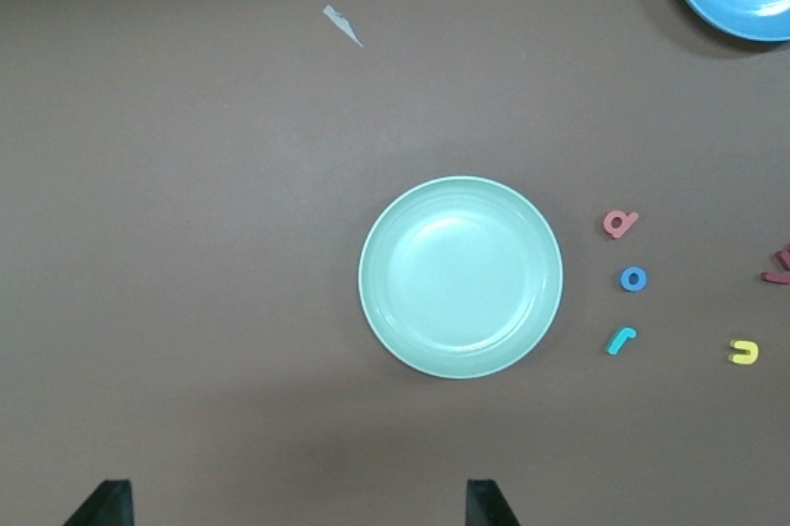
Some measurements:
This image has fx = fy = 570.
> After going 200 mm forward, am I still short of the green plate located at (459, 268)?
(1) Yes
(2) No
1
> On which side, left or right, of the fingers is the green plate?
(1) right
(2) left
1
> Would you say the end effector should go up or down, in its camera view, to point directly at the green plate?
(1) up
(2) down
1
